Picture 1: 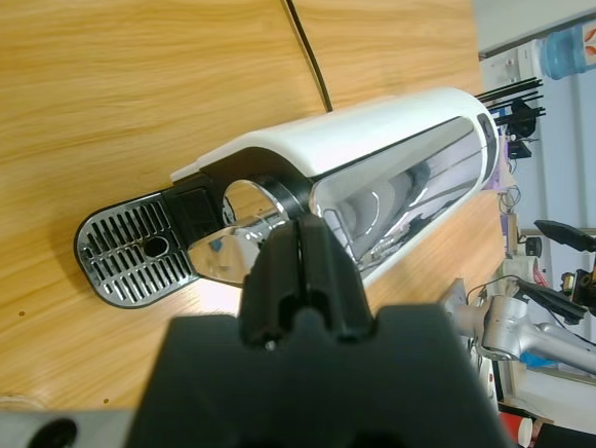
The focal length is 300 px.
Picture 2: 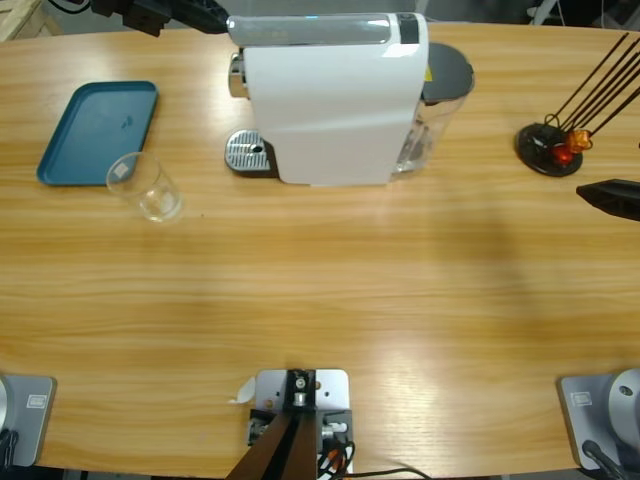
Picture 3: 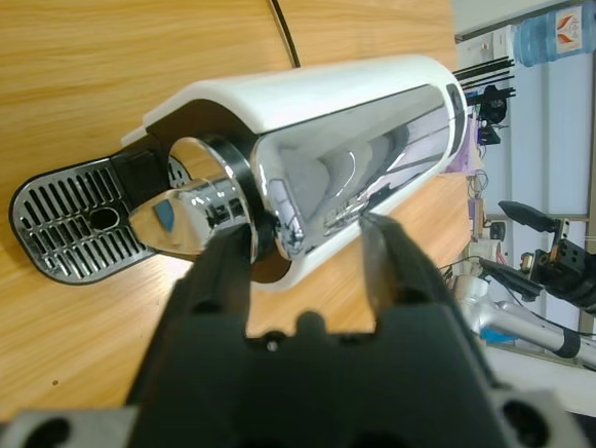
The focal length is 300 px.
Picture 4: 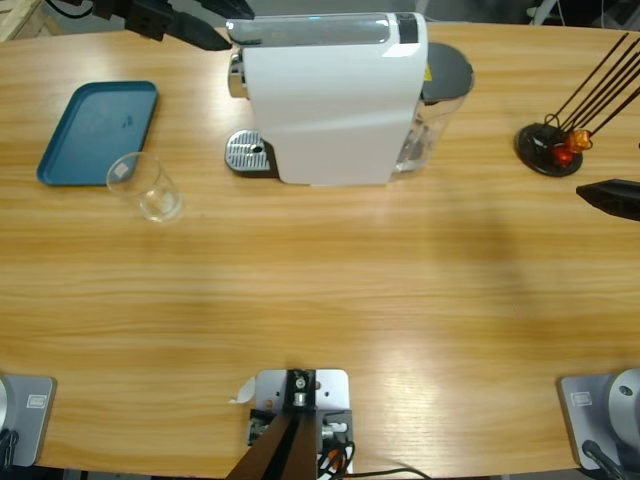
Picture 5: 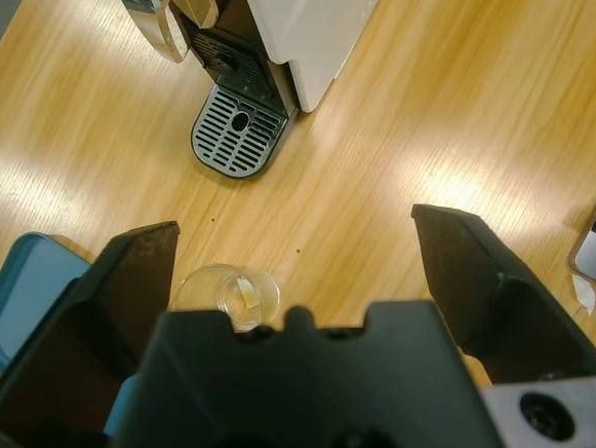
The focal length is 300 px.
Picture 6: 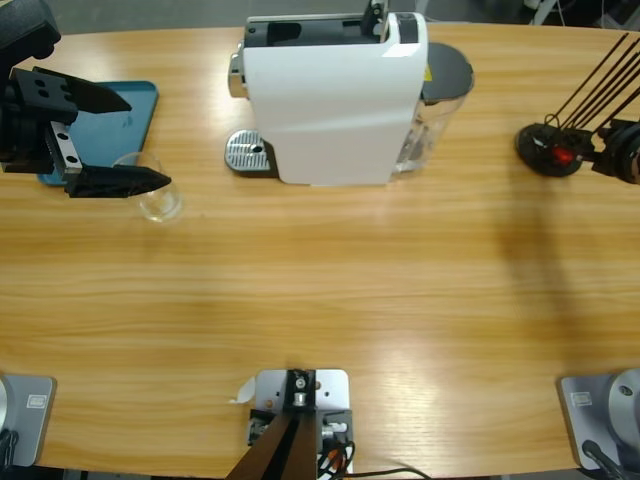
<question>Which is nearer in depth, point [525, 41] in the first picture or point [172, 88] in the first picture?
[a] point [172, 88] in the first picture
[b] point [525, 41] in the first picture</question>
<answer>a</answer>
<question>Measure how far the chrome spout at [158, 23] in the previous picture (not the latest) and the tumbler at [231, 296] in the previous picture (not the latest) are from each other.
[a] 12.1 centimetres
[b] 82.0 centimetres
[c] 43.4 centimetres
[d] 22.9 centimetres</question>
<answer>d</answer>
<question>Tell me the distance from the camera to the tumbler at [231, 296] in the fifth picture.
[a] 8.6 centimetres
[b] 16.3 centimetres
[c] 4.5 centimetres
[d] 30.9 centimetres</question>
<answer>d</answer>
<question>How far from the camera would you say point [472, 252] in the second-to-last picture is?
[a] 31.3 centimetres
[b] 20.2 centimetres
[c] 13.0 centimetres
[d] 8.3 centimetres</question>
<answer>d</answer>
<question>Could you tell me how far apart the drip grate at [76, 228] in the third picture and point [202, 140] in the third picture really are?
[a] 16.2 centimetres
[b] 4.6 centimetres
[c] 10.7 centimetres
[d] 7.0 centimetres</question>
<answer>a</answer>
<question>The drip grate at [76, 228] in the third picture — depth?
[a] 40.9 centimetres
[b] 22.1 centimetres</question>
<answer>b</answer>
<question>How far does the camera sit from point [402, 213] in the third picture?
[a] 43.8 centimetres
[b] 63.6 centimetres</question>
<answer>b</answer>
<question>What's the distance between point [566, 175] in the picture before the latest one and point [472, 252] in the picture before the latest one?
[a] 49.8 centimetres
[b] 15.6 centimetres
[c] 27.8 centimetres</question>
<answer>c</answer>
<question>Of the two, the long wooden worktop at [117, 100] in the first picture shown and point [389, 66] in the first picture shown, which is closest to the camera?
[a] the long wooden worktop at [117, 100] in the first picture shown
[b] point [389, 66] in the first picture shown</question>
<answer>a</answer>
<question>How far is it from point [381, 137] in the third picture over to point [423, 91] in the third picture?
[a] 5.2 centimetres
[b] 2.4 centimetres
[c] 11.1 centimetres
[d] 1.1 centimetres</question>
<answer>a</answer>
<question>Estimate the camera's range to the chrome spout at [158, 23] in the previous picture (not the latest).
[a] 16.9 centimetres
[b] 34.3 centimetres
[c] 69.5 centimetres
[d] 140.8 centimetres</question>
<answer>a</answer>
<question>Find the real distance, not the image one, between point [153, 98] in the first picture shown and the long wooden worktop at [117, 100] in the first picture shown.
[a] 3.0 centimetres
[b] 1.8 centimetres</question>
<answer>a</answer>
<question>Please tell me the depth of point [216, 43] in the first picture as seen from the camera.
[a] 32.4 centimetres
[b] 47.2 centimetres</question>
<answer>a</answer>
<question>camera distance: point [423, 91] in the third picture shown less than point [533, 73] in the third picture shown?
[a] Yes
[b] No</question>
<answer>a</answer>
